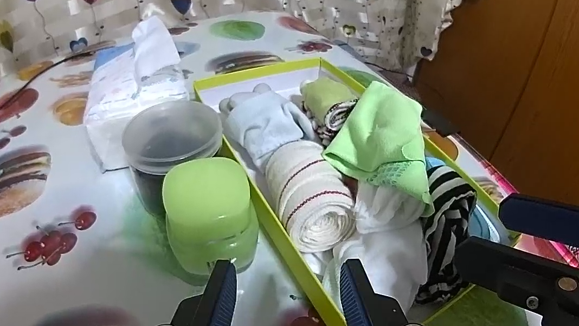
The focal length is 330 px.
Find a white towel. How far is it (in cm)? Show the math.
Position in the image: (312, 199)
Endpoints: (277, 213), (340, 177)
Size in the image = √((340 - 277)² + (213 - 177)²) = 73 px
True size ≈ 4.3 cm
Depth = focal length · true size / size in the image = 330 · 4.3 / 73 = 19.4 cm
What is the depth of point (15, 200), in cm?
22.7
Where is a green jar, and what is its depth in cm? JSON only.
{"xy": [206, 194], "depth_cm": 17.2}
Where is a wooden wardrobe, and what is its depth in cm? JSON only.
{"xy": [559, 74], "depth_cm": 62.2}
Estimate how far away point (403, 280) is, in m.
0.159
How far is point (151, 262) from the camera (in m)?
0.206
